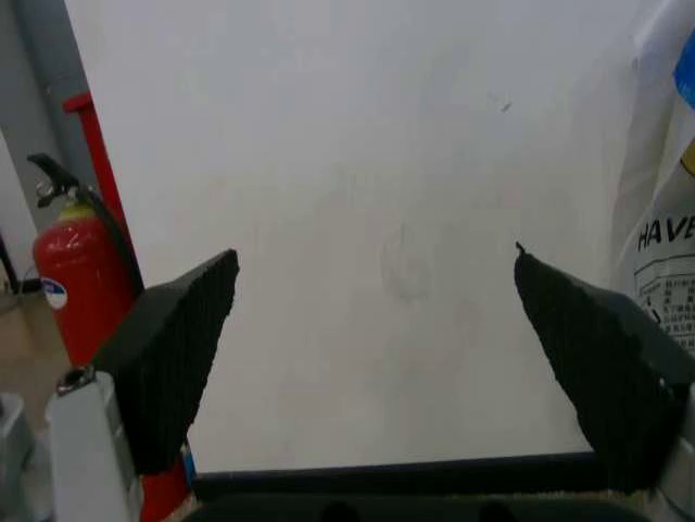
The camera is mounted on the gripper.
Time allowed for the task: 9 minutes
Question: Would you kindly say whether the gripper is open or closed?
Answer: It is open

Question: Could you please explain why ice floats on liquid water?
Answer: Ice floats because it is less dense than liquid water.

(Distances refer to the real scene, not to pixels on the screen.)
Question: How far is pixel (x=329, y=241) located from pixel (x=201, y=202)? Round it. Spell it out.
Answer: eighteen centimetres

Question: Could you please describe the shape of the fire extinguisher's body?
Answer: The fire extinguisher's body is a cylinder with a rounded top.

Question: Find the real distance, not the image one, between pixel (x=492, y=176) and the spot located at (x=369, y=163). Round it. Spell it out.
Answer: fifteen centimetres

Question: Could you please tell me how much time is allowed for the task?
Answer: 9 minutes

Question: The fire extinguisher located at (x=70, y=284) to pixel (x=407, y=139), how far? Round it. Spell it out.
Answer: forty-eight centimetres

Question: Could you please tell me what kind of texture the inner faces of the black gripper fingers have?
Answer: Rough and ridged

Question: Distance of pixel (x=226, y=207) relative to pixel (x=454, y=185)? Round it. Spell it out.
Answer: thirty centimetres

